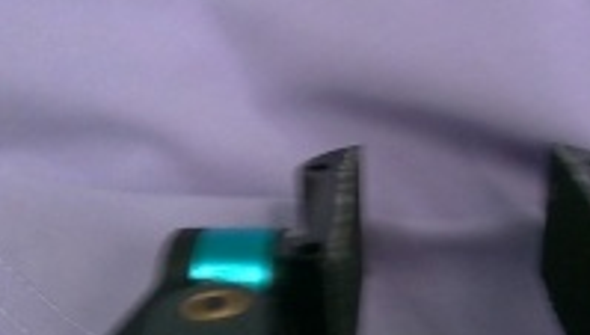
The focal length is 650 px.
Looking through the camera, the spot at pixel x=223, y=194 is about 5.3 inches away.
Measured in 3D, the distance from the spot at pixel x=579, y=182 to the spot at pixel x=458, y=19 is 2.0 inches.
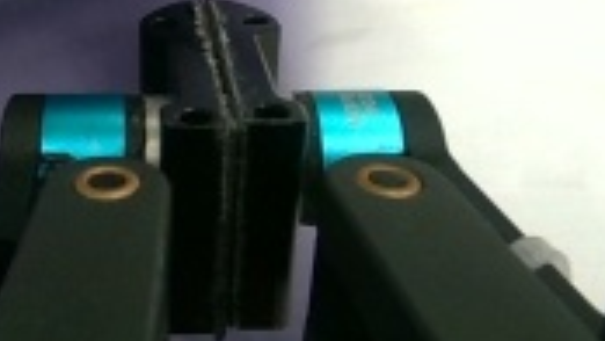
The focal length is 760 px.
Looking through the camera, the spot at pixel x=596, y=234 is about 5.0 inches away.
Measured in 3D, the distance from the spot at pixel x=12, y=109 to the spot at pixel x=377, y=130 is 1.7 inches.
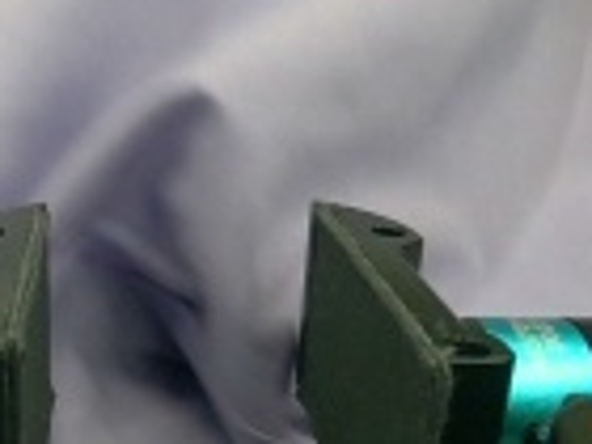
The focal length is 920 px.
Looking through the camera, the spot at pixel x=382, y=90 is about 6.4 inches away.
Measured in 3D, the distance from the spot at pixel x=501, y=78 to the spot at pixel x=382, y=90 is 1.2 inches.
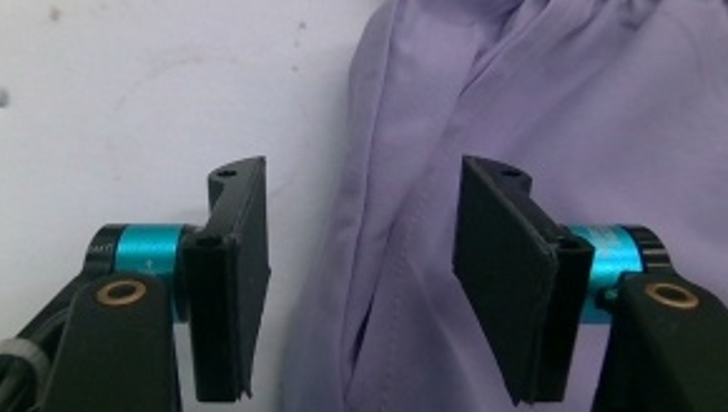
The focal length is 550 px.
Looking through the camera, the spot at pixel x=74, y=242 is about 4.5 inches away.
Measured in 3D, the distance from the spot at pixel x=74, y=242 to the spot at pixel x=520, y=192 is 3.7 inches.
